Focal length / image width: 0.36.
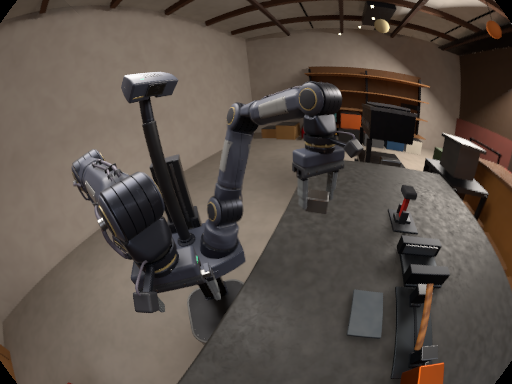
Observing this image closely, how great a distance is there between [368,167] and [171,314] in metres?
2.19

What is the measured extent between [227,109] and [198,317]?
5.75 metres

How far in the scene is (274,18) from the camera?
3510 millimetres

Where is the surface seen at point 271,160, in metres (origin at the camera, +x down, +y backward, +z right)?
(-0.738, -4.273, 0.363)

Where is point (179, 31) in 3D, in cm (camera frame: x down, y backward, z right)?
(-392.6, -302.6, -187.1)

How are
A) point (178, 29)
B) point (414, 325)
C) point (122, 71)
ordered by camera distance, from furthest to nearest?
point (178, 29)
point (122, 71)
point (414, 325)

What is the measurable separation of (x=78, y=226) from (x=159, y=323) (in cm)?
235.4

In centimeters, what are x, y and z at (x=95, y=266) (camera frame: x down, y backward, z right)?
(99.4, -165.9, -214.2)

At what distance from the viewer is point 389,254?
0.64 metres

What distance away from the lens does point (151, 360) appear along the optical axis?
83.3 centimetres

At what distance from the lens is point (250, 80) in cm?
646.9

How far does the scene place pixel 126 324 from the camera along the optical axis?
3.539 ft

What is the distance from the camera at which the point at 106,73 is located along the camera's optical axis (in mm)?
1978

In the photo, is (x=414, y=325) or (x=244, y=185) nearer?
(x=414, y=325)

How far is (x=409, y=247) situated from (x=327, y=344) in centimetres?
52.0

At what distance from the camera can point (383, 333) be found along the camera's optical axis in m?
0.36

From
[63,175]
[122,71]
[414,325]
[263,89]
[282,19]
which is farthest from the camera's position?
[263,89]

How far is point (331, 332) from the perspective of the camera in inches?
16.75

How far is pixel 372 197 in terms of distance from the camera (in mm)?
1044

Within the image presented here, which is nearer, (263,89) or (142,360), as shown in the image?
(142,360)

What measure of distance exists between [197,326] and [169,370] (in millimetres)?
510

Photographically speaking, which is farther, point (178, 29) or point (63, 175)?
point (178, 29)

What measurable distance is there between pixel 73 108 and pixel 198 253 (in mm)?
3184
